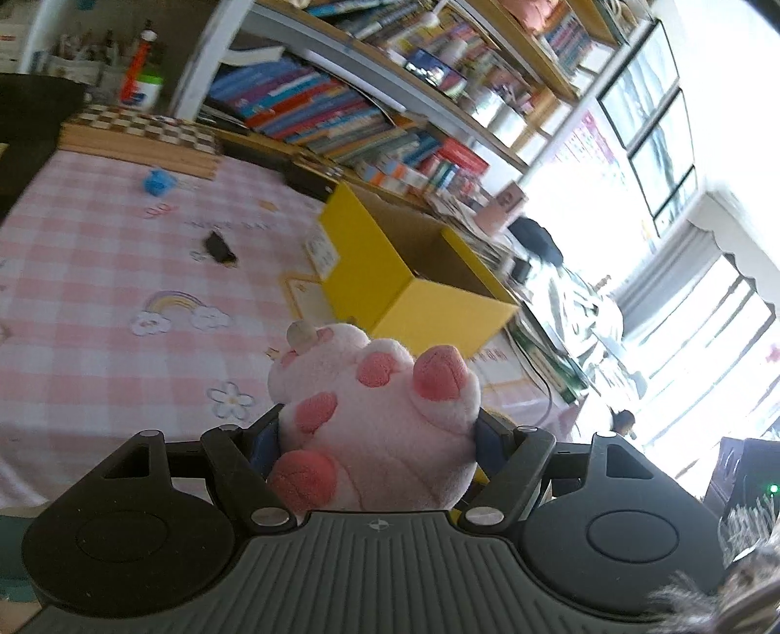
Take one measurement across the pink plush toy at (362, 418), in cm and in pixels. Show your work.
Physical size ≈ 6.7 cm
Edge pixels: (279, 418), (476, 418)
Size in the image = 476 − 279 = 197 px
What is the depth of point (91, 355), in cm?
22.4
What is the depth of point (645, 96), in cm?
122.6
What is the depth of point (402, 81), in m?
0.717
